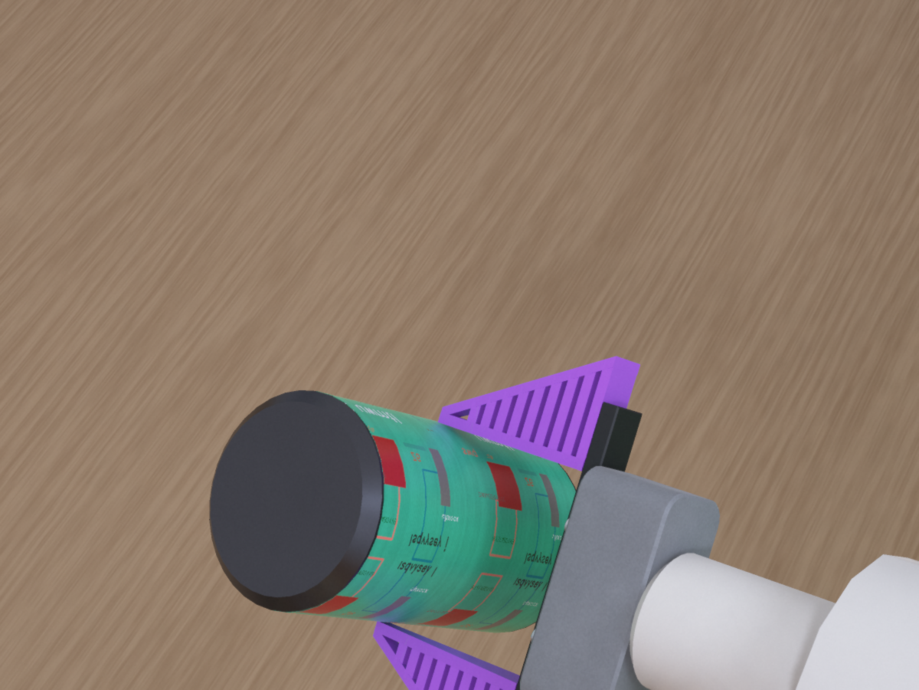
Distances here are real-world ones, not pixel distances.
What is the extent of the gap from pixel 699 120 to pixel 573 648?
1.810 meters

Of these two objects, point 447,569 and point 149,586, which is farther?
point 149,586

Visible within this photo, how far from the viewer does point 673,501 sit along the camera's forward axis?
0.537 meters

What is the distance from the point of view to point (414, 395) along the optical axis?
2.049 m

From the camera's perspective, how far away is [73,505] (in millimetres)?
1972

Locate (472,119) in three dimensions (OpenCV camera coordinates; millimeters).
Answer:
(16, -275, 2311)

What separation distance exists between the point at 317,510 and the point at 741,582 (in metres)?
0.124

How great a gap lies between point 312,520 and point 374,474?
0.024 meters

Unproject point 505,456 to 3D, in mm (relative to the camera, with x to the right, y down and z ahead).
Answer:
(15, 36, 613)

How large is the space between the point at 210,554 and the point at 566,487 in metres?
1.338

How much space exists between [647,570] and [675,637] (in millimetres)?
22

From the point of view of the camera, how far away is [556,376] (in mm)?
577

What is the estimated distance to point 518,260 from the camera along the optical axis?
85.28 inches

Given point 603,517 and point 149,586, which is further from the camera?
point 149,586

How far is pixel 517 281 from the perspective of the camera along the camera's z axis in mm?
2146

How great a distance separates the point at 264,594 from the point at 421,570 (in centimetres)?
4.7

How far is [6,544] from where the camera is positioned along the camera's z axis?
1944 millimetres

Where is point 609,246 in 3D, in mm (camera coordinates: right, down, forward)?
(173, -113, 2175)

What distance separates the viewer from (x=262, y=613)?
6.181ft

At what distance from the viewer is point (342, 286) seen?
7.052 feet
